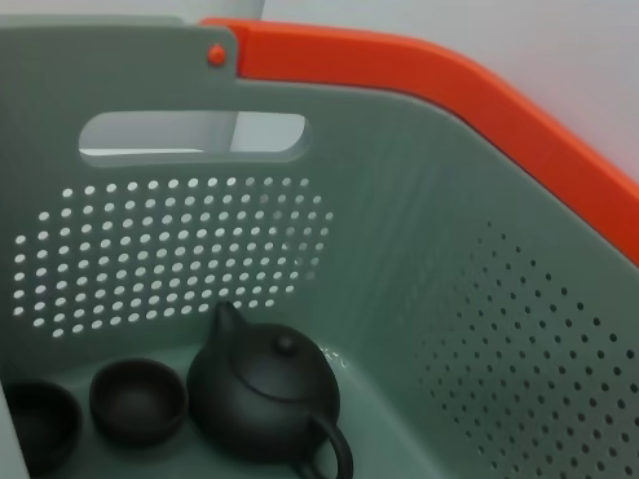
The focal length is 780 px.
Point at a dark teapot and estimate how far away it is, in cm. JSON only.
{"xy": [264, 395], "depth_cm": 38.2}
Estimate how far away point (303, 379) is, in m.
0.391
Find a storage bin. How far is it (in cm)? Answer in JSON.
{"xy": [497, 294], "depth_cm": 38.7}
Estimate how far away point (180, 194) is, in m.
0.378
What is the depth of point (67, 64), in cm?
30.2
